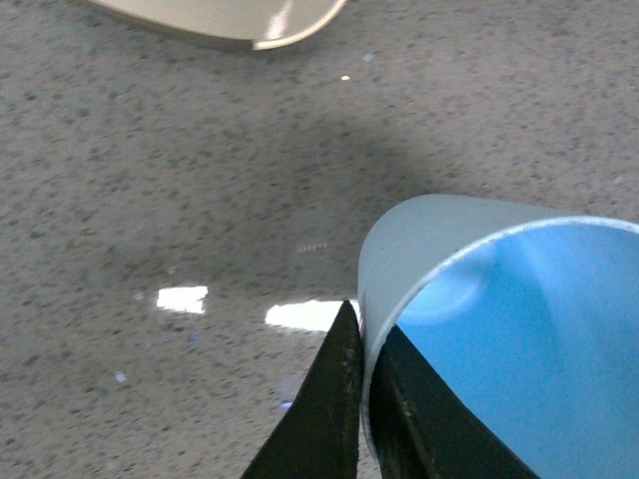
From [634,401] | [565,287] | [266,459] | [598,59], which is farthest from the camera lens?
[598,59]

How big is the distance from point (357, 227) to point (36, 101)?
0.140 meters

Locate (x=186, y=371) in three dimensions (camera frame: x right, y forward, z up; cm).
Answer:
(-5.8, 17.4, -5.5)

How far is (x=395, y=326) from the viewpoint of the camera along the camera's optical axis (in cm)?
8.7

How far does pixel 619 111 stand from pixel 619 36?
0.038 metres

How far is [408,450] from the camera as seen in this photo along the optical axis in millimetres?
62

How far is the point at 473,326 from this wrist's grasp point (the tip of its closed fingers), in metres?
0.079

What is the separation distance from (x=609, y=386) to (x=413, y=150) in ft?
0.392

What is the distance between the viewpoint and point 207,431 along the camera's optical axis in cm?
17.8

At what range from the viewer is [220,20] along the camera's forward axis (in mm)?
136

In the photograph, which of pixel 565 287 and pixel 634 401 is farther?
pixel 565 287

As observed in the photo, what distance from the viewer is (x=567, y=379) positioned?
123 mm

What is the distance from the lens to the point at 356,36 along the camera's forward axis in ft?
0.583

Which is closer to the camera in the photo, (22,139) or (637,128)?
(22,139)

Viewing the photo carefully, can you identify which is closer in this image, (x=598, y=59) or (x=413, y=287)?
(x=413, y=287)

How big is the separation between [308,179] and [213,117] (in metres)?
0.048

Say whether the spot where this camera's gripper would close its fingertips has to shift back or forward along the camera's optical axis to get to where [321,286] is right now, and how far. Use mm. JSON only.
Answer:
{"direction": "forward", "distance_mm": 82}

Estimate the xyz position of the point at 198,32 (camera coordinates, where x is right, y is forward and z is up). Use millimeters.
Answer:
(-43, 142, 77)

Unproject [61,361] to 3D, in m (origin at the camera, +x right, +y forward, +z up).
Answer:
(-0.106, 0.163, -0.048)

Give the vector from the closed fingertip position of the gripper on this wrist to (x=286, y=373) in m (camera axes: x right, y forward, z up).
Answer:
(-0.024, 0.082, -0.038)

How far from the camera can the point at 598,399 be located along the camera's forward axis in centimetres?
11.3

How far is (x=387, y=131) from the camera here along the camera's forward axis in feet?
0.603

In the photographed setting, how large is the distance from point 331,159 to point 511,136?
0.093m

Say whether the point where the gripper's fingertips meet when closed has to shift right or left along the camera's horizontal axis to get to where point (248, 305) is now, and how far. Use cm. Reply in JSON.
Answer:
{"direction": "left", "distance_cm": 4.0}

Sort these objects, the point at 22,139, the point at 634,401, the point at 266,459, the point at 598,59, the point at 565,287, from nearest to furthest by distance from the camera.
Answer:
the point at 266,459 → the point at 634,401 → the point at 565,287 → the point at 22,139 → the point at 598,59

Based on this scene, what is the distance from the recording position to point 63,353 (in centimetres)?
16.3

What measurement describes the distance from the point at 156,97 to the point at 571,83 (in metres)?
0.201
